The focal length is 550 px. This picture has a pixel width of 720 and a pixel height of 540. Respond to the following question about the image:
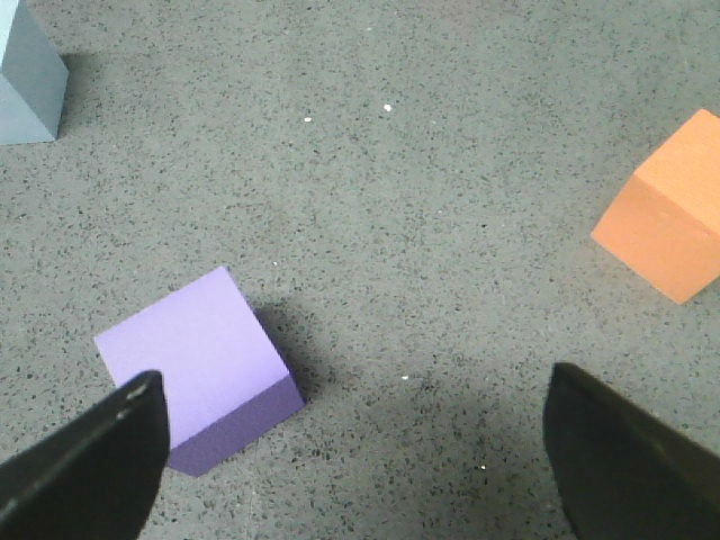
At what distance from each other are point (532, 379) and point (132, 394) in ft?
0.743

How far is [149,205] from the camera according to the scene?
0.332 meters

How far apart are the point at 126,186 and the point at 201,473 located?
0.582 feet

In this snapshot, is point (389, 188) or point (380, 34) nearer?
point (389, 188)

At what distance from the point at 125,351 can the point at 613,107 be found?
323 mm

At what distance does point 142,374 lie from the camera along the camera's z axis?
111mm

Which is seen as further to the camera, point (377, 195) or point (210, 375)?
point (377, 195)

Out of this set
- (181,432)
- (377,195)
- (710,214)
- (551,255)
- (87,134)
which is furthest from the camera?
(87,134)

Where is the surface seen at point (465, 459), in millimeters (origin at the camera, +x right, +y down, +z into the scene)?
(52, 97, 265)

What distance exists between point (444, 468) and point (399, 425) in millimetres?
28

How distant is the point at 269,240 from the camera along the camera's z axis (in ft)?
1.052

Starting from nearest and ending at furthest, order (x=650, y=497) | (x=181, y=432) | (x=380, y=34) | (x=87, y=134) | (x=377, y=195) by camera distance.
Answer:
(x=650, y=497) → (x=181, y=432) → (x=377, y=195) → (x=87, y=134) → (x=380, y=34)

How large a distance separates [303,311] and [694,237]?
0.195 m

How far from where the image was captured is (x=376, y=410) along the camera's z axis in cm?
27.6

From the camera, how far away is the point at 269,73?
37.9 centimetres

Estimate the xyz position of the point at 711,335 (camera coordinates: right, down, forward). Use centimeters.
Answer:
(18.5, 4.1, 29.1)

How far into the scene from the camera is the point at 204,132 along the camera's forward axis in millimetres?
357

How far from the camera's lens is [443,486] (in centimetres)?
26.0

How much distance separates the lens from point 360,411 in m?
0.276

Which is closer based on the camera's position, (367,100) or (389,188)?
(389,188)

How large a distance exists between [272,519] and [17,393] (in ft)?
0.476

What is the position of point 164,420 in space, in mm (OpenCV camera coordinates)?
(-39, 33, 113)

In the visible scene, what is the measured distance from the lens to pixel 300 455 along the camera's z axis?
0.877ft
